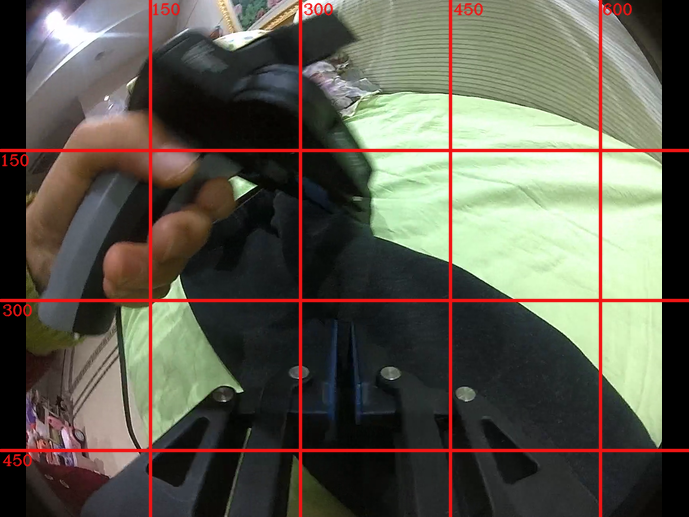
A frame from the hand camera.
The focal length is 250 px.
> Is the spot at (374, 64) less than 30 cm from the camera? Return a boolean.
False
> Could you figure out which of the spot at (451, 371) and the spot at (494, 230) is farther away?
The spot at (494, 230)
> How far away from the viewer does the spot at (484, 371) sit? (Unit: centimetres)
10.1 cm
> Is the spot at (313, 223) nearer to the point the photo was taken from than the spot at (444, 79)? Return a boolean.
True
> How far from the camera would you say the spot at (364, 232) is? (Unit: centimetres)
17.6 cm
